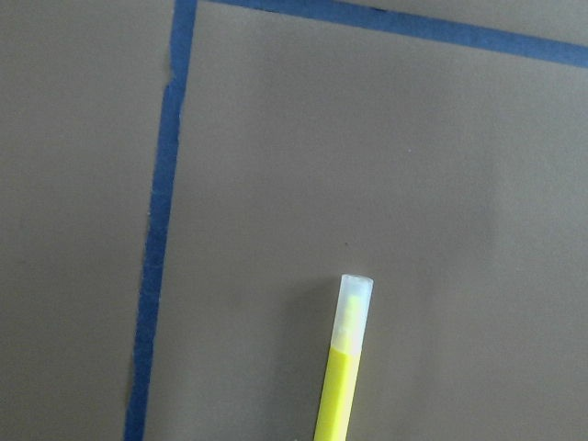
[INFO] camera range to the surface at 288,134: 8 in.
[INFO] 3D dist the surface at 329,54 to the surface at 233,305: 5 in.
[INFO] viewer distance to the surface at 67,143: 8 in.
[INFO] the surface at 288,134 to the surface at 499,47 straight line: 4 in.
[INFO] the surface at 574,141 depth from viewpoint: 8 in.
